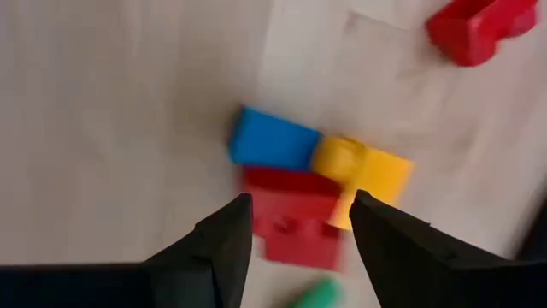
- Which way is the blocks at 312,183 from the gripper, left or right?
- Right.
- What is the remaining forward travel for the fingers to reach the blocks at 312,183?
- Approximately 2.1 inches.
